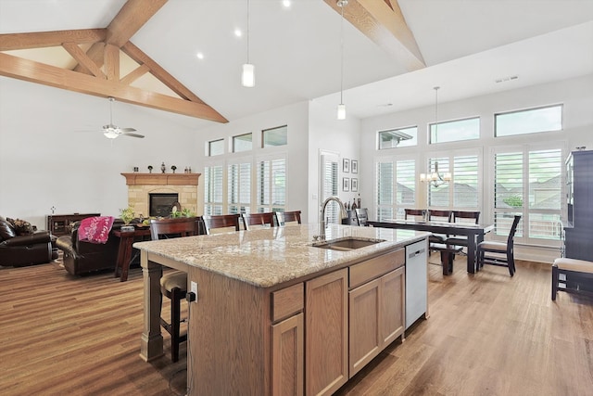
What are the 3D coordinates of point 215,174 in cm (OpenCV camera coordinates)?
(-241, -69, 885)

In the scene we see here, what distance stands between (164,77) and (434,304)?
715 centimetres

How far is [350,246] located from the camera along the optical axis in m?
2.61

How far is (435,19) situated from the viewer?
380 centimetres

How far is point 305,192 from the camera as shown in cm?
623

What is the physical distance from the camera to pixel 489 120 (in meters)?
5.90

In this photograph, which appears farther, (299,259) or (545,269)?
(545,269)

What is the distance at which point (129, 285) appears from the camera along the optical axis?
4059 mm

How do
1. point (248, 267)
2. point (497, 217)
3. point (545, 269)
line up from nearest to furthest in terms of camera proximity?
point (248, 267), point (545, 269), point (497, 217)

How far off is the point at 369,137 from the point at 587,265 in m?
5.09

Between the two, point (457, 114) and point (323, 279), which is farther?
point (457, 114)

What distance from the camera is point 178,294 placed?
6.88ft

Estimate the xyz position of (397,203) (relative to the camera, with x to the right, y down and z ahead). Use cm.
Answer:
(241, 13, 715)

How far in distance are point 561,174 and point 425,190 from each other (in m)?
2.31

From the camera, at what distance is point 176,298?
82.4 inches

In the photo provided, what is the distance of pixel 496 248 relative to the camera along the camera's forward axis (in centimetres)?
470

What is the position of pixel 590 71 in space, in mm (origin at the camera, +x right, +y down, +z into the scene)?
(4791, -2052, 4855)

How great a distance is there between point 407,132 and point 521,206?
2782 mm

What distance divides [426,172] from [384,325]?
5.26 meters

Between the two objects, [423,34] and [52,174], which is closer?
[423,34]

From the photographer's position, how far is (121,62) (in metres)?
7.30

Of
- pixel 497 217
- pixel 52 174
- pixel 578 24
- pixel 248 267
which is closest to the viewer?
pixel 248 267

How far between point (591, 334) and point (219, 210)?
7.81 metres
